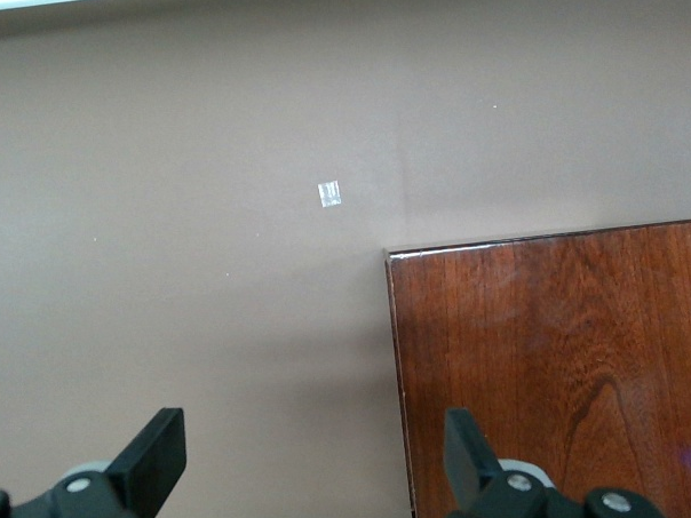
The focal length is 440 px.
Operator: Tell me whether point (368, 437) is closer to the camera than point (423, 280).
Robot: no
Operator: Which object has the greater depth, point (175, 367) or point (603, 260)?
Robot: Point (175, 367) is farther.
Operator: Please verify whether the lens is less than 41 inches from point (293, 451).
Robot: yes
Operator: What's the distance from my viewpoint to point (375, 417)? Give it in inches.
Robot: Roughly 22.1 inches.
